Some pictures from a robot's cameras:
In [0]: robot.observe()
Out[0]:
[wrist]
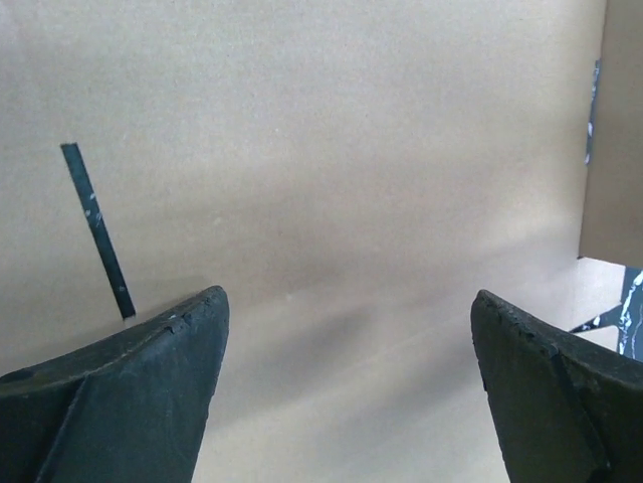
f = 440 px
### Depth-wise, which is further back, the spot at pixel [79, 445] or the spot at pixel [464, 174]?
The spot at pixel [464, 174]

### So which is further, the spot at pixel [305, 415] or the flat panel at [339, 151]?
The spot at pixel [305, 415]

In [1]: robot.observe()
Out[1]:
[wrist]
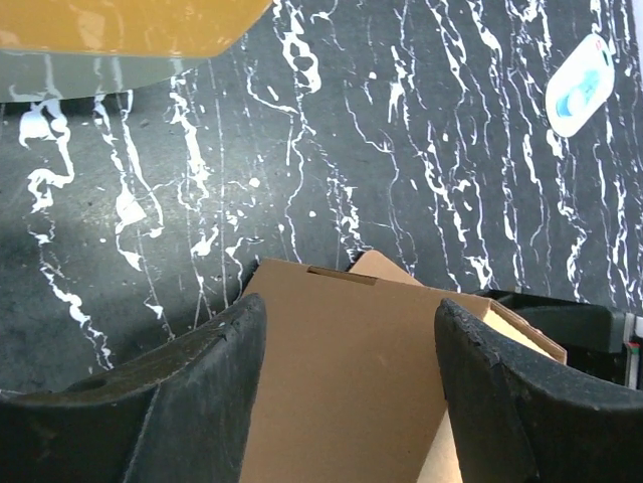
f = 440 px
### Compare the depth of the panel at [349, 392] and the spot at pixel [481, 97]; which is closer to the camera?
The panel at [349, 392]

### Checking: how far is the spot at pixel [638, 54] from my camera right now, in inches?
~22.6 inches

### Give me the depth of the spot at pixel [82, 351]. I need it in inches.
~9.9 inches

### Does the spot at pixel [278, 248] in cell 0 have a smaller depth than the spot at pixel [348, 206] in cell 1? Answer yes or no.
Yes

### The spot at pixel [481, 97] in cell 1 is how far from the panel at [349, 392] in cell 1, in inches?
~13.6 inches

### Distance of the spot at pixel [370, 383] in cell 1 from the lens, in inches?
~6.7 inches

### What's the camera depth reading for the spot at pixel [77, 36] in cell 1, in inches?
~6.1 inches

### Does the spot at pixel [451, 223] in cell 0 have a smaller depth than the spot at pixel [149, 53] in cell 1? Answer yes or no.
No

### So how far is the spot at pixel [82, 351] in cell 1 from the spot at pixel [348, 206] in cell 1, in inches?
~7.8 inches

